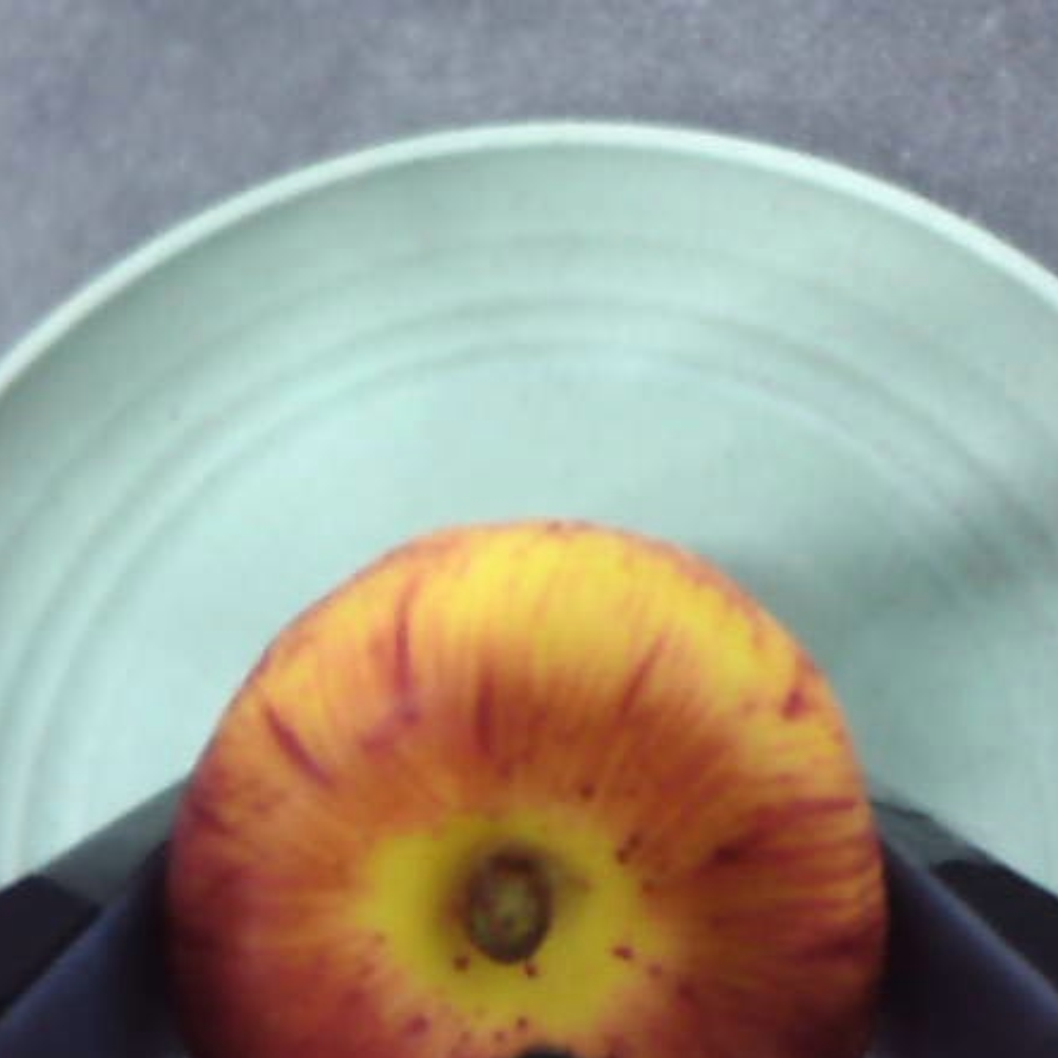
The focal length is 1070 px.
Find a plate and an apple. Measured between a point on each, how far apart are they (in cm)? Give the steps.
Plate: at (729, 347), depth ≈ 16.5 cm
Apple: at (526, 798), depth ≈ 8.8 cm
Offset across the image ≈ 6.1 cm
Depth offset = 16.5 - 8.8 = 7.7 cm
Distance = sqrt(offset across the image^2 + depth offset^2) = sqrt(6.1^2 + 7.7^2) = 9.8 cm
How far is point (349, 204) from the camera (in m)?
0.161
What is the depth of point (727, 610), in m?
0.095
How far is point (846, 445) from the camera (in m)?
0.163
